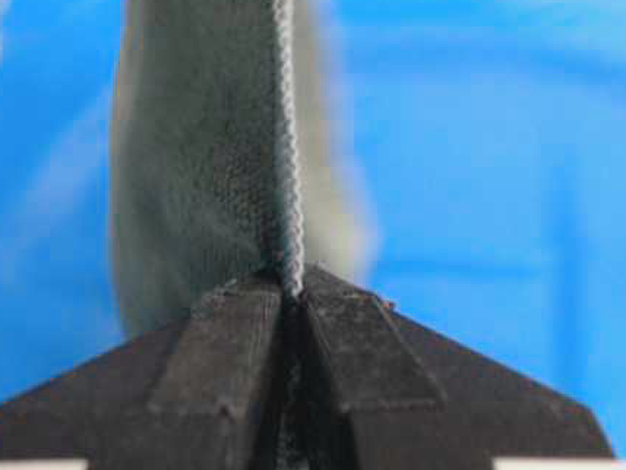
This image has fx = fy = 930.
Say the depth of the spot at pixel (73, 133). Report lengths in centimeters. approx. 66.4 cm
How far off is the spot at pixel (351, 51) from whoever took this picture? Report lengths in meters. approx. 0.681 m
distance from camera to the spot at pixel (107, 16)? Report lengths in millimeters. approx. 708 mm
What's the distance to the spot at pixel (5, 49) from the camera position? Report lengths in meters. approx. 0.706 m
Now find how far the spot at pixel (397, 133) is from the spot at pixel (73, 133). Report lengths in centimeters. approx. 23.1 cm
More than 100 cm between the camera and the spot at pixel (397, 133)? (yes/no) no
